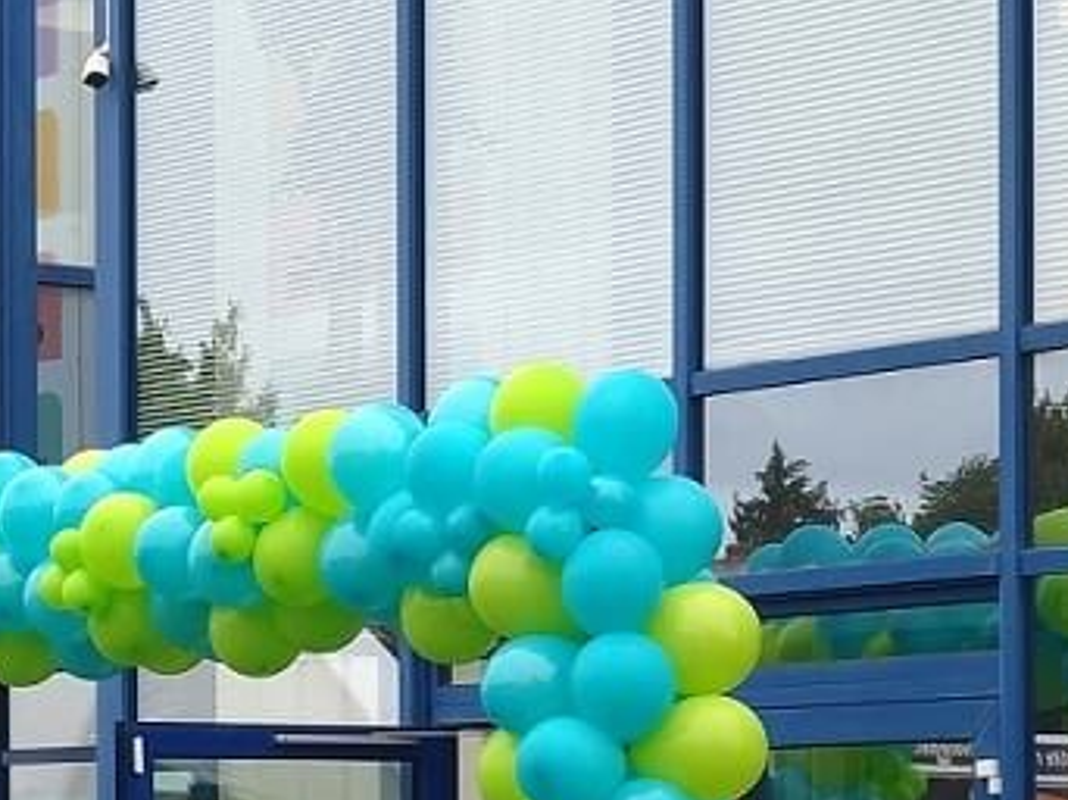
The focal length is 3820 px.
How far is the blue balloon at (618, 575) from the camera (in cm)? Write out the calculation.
Opposite edges: (611, 528), (611, 633)
Actual size ≈ 19.9 cm
Size in pixels = 633 - 528 = 105 px
Depth = focal length * actual size / size in pixels = 3820 * 19.9 / 105 = 724.0 cm
